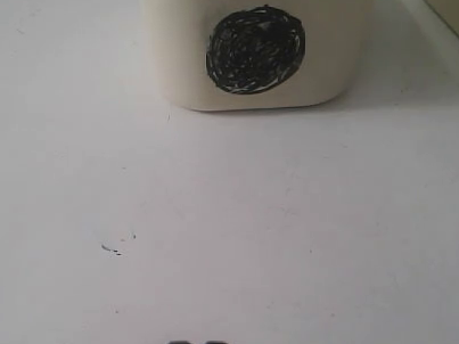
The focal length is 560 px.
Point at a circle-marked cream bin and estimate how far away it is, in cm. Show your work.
Pixel: (271, 47)
Opposite edges: (152, 47), (360, 47)
Size in the image = 360 - 152 = 208 px
Actual size ≈ 14.9 cm
Depth = focal length * actual size / size in the image = 560 * 14.9 / 208 = 40.1 cm
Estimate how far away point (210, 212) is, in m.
0.346
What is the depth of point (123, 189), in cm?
36.5
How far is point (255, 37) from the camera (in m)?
0.376
